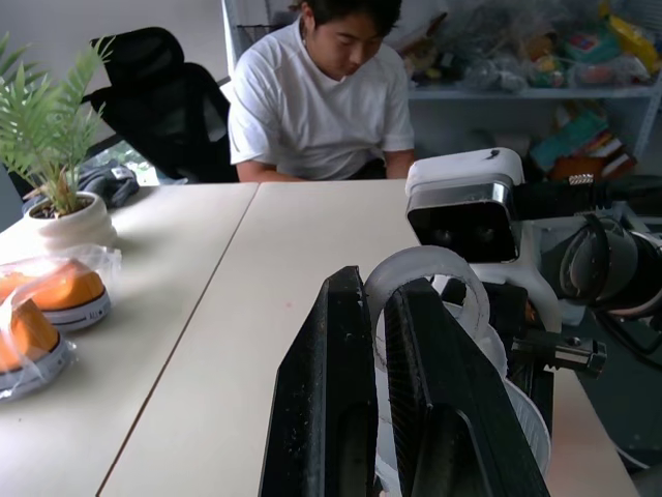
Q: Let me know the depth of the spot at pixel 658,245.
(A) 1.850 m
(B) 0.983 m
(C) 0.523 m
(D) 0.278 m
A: (D)
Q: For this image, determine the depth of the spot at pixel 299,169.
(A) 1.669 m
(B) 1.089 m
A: (B)
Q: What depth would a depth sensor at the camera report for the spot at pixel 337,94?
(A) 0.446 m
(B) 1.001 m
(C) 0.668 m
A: (B)
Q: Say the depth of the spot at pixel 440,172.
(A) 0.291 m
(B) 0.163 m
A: (B)
